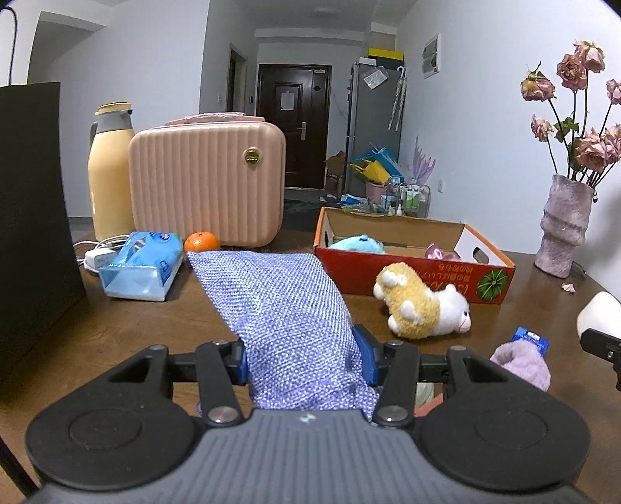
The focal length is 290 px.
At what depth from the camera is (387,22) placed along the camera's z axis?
2.57m

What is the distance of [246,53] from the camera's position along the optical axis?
3292 millimetres

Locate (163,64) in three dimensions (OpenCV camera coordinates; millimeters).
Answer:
(-1393, -1860, 2059)

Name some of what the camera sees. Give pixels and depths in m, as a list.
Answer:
- purple woven pouch (280,310): 0.135 m

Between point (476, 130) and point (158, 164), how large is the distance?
152.7cm

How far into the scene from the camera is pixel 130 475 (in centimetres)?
3.4

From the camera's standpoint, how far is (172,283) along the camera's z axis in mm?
413

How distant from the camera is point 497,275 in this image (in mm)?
384

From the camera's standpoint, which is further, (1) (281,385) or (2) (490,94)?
(2) (490,94)

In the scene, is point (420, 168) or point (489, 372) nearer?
point (489, 372)

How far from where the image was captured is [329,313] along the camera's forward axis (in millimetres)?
138

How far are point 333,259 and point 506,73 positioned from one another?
132.3 cm

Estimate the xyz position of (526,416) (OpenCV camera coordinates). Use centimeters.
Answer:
(5.2, 3.8, 4.7)

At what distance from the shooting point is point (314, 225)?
130.6 cm

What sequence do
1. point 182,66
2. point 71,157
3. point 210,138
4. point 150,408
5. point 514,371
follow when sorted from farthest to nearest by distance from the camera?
point 71,157
point 182,66
point 210,138
point 514,371
point 150,408

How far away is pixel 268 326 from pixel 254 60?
4833 millimetres

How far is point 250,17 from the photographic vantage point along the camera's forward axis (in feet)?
9.68

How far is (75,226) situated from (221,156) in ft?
11.46
